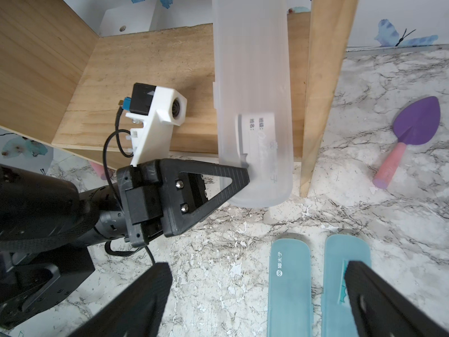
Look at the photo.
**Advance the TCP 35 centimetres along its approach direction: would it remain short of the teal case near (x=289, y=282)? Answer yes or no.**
no

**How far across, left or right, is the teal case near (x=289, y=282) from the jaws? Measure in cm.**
Around 6.5 centimetres right.

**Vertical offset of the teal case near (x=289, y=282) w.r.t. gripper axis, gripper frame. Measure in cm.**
23.8 centimetres down.

